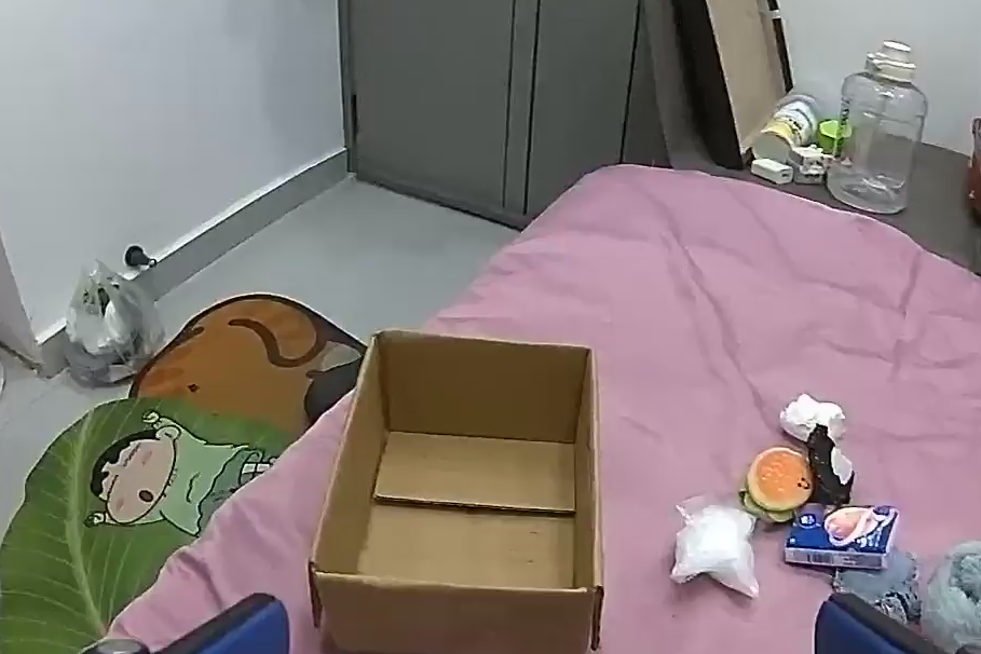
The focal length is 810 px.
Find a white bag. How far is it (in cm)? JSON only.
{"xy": [713, 545], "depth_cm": 50.1}
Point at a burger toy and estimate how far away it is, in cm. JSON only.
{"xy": [776, 484], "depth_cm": 54.8}
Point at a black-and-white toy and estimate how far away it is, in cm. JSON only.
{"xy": [830, 462], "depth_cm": 55.3}
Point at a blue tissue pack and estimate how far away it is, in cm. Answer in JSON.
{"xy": [843, 537], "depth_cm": 50.3}
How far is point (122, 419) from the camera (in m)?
1.203
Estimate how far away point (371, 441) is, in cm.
53.8
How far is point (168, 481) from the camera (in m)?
1.116
